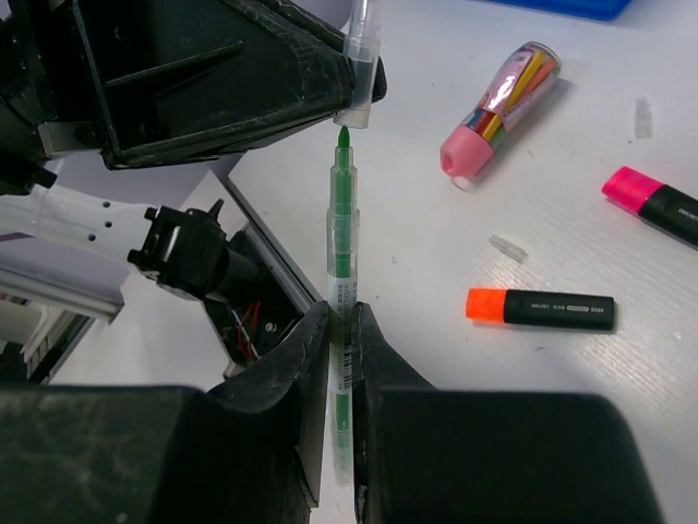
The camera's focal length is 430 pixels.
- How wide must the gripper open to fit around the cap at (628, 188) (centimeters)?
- It measures about 2.9cm.
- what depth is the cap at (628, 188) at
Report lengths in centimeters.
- That's 30.6cm.
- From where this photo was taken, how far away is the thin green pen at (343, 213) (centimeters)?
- The thin green pen at (343, 213) sits about 12.8cm away.
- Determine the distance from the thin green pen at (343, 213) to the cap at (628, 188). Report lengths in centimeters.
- Best guess: 27.0cm.
